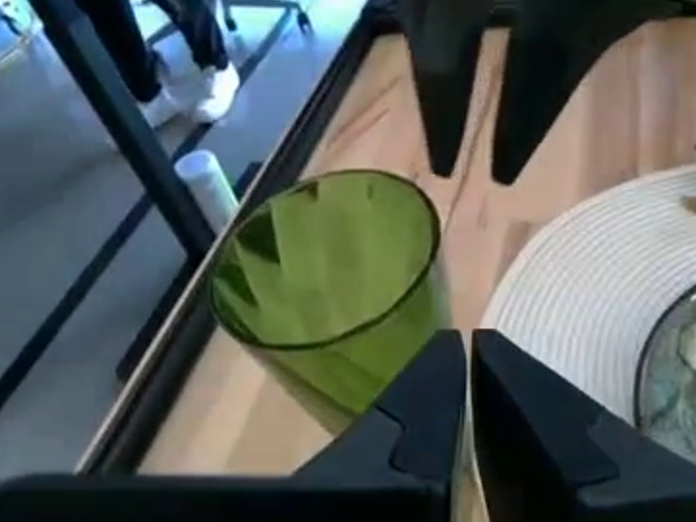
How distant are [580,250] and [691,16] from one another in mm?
318

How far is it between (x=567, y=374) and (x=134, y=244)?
178.4 cm

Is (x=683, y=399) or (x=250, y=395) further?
(x=250, y=395)

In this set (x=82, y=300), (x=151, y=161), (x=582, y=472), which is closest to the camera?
(x=582, y=472)

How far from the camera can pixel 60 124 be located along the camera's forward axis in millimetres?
2703

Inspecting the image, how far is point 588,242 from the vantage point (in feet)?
1.323

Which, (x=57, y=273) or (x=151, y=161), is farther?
(x=57, y=273)

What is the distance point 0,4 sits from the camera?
368.9 centimetres

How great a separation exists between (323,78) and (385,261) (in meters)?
0.404

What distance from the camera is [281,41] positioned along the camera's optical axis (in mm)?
2789

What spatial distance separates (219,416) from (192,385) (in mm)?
36

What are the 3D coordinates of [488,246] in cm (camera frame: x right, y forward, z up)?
(9.8, 43.0, 1.0)

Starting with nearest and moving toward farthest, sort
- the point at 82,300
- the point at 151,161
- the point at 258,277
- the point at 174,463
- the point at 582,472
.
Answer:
the point at 582,472
the point at 258,277
the point at 174,463
the point at 151,161
the point at 82,300

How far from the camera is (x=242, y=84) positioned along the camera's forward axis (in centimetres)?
259.1

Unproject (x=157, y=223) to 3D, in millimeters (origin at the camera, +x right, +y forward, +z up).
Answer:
(-579, 1991, 117)

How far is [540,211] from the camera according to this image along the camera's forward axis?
437mm

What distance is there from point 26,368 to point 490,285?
63.10 inches

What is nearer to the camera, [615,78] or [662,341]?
[662,341]

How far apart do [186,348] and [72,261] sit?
1.706m

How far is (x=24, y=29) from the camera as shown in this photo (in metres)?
3.617

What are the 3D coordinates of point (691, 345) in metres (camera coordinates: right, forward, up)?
(0.182, 0.315, -0.045)

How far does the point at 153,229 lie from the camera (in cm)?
198.2

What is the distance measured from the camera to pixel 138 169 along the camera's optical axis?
4.957ft
